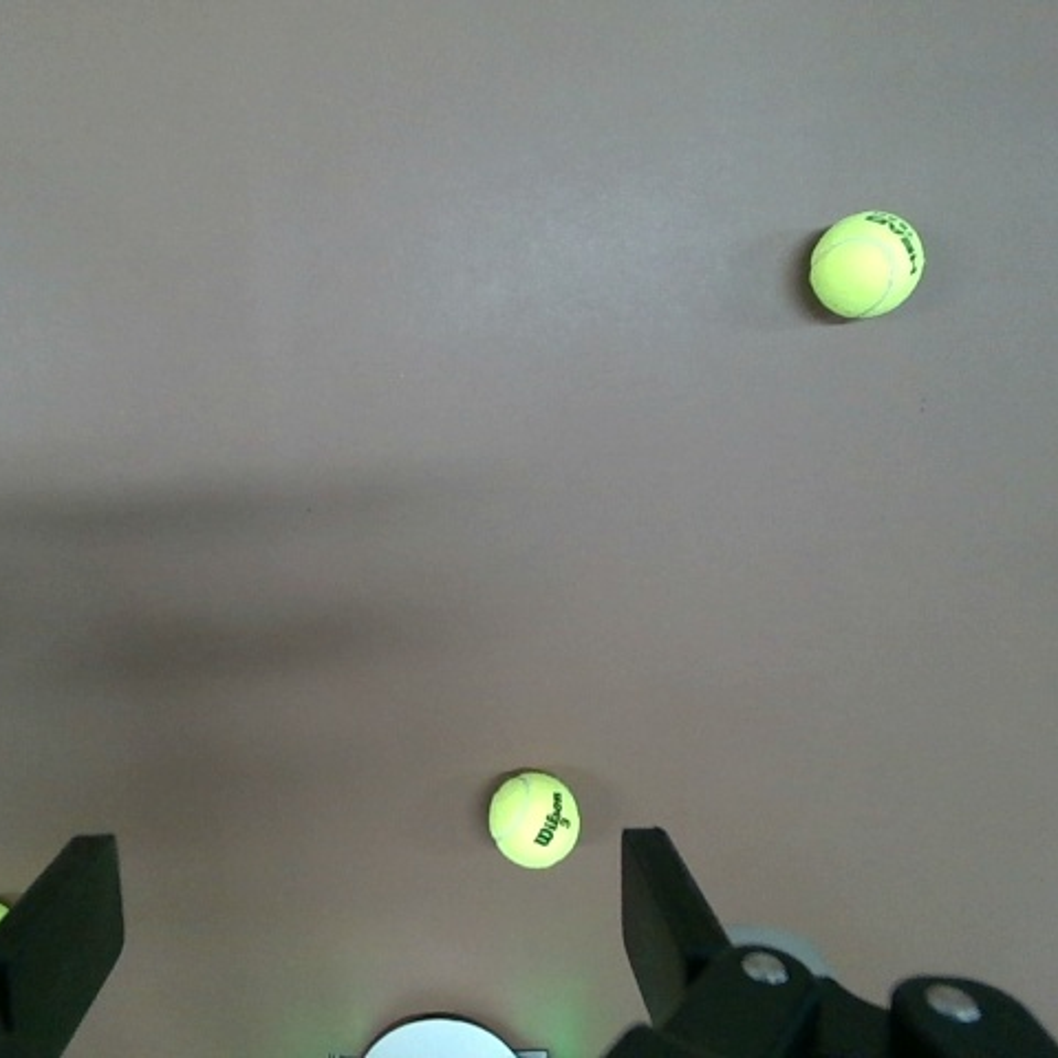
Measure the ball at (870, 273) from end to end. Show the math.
Actual size: about 6.5 cm
Endpoints: (843, 219), (888, 309)
Apparent size = sqrt((888 - 843)^2 + (309 - 219)^2) = 101 px
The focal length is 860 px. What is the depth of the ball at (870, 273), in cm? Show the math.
Depth = focal length * actual size / apparent size = 860 * 6.5 / 101 = 55.3 cm
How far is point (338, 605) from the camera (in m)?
0.65
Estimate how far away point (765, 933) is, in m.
0.69
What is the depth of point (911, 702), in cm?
65.2
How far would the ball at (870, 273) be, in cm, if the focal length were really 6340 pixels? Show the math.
Depth = focal length * actual size / apparent size = 6340 * 6.5 / 101 = 408.0 cm
